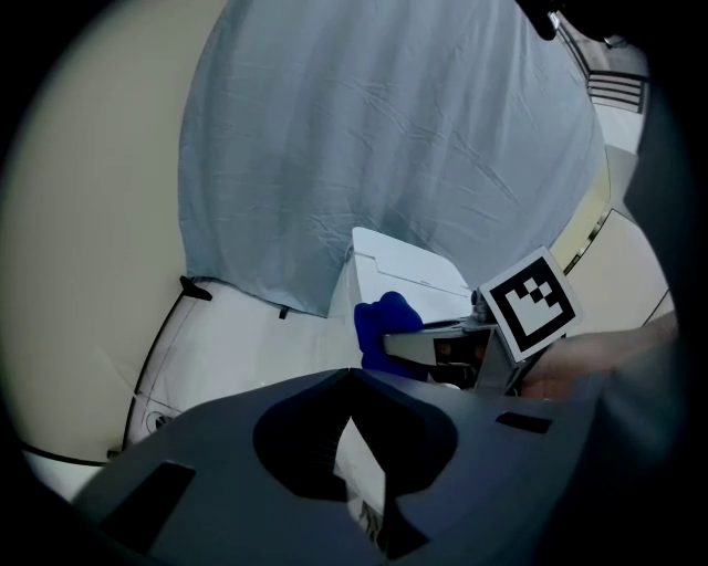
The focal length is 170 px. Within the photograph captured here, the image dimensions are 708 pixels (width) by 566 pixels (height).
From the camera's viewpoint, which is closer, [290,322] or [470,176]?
[470,176]

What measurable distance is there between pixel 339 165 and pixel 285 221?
9.63 inches

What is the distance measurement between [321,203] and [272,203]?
0.159 m

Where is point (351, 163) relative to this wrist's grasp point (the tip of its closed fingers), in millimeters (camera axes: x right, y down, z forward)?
(-20, -397, 325)

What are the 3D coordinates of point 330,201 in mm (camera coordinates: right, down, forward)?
(-78, -242, 490)

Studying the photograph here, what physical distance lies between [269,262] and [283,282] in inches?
3.80

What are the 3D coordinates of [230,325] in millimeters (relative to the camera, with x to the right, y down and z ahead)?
(-493, 184, 560)

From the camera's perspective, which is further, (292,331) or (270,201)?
(292,331)

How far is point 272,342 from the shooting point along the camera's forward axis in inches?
23.04

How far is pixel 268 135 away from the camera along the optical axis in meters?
0.368

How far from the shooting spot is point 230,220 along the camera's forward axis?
488mm

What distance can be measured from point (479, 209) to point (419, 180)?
0.895ft

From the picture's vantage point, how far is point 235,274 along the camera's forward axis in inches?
23.52

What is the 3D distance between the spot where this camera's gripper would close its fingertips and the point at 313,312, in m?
0.636

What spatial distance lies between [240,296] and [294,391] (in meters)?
0.769

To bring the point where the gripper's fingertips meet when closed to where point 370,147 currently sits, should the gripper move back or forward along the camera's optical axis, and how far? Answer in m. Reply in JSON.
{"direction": "forward", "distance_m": 0.303}

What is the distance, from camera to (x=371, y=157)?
0.429m

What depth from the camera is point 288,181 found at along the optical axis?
1.473 feet

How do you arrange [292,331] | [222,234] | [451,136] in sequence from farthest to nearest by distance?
1. [292,331]
2. [222,234]
3. [451,136]

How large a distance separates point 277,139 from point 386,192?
1.219 feet

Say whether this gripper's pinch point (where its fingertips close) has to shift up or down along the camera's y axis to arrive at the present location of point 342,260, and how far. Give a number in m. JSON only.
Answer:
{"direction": "up", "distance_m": 0.122}

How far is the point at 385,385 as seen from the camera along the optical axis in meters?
0.073

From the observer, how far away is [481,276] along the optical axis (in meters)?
0.684

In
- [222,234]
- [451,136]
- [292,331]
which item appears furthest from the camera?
[292,331]

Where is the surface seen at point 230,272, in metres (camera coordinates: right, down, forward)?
(-0.508, -0.028, 0.590)

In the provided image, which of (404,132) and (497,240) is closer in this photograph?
(404,132)

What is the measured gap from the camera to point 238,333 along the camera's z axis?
1.817 ft
